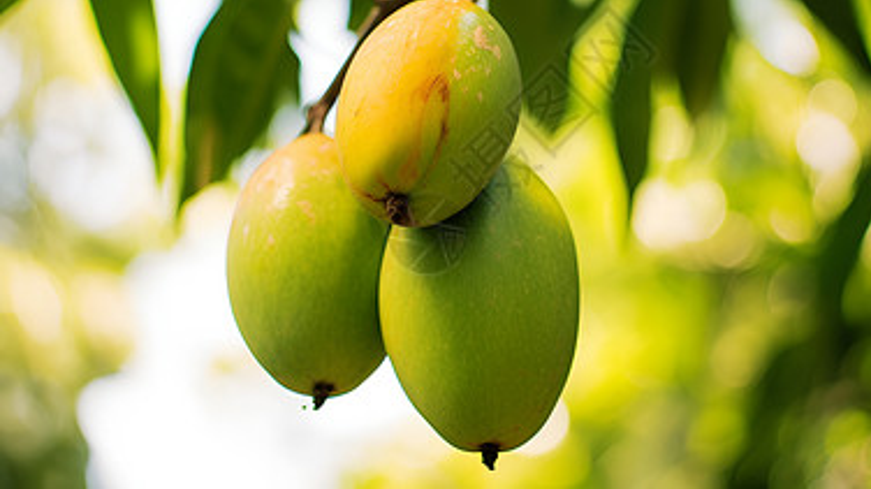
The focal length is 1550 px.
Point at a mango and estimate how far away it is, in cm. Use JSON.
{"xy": [485, 314], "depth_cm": 54.6}
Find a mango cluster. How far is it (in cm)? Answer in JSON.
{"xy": [413, 237], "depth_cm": 56.6}
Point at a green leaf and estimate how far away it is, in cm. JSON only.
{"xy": [126, 15], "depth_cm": 78.1}
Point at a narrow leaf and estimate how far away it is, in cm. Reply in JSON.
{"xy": [237, 79], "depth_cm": 77.7}
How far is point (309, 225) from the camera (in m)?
0.581
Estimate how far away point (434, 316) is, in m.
0.548
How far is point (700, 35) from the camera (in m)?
0.889
